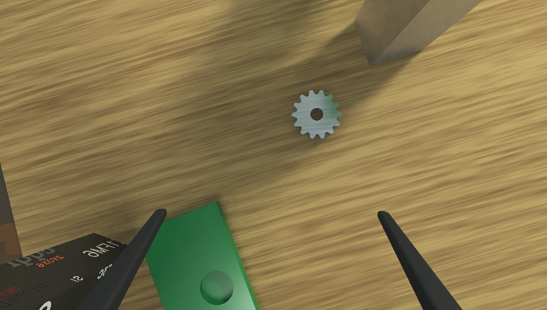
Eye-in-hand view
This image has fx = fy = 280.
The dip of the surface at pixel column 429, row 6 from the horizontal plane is 90°.
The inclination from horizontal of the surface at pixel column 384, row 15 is 90°.
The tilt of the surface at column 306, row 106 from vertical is 90°.
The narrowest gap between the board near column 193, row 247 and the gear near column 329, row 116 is 3.4 inches.
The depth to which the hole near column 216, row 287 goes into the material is 0.2 inches.
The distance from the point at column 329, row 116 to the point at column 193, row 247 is 5.8 inches.
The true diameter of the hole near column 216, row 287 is 1.0 inches.
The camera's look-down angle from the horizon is 87°.
